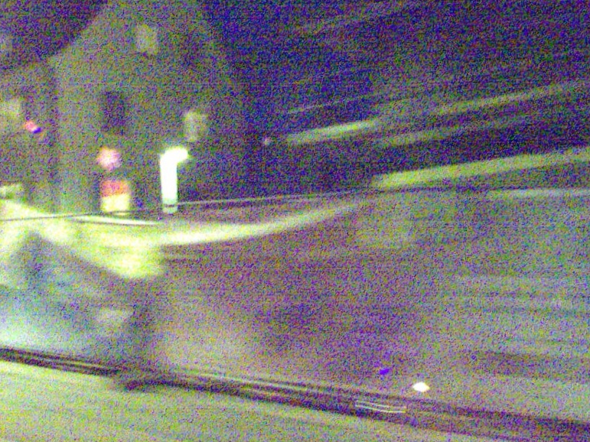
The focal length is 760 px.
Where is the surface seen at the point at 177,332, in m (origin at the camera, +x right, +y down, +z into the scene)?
(-1.30, 1.19, 8.26)

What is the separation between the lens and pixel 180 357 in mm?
8201

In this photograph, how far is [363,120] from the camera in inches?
496

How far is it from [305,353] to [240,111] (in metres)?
23.7

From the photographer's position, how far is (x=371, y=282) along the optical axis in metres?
6.86

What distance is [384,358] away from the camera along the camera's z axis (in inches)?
266

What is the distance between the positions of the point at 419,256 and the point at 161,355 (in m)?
3.31

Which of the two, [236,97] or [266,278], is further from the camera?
[236,97]

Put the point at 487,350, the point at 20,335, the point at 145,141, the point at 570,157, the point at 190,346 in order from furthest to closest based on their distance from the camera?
the point at 145,141
the point at 570,157
the point at 20,335
the point at 190,346
the point at 487,350

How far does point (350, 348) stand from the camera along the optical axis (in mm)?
6951

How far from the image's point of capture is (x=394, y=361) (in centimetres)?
674

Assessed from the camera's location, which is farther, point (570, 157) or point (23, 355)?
point (570, 157)

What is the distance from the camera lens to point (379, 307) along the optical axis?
22.3ft

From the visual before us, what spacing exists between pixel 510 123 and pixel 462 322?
6.53 metres

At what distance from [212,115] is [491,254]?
23.3 meters

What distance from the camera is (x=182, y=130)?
27.2 m

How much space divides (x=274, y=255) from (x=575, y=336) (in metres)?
2.80

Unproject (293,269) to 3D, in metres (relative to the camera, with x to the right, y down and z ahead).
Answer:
(-0.03, 0.45, 7.34)

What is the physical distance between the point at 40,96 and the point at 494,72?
15.6m

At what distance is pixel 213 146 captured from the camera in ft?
93.7

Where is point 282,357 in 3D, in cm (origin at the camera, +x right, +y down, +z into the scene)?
(-13, 128, 739)

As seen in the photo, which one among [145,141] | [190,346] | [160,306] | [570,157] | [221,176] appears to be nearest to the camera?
[190,346]

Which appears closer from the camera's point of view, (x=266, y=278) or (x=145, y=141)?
(x=266, y=278)
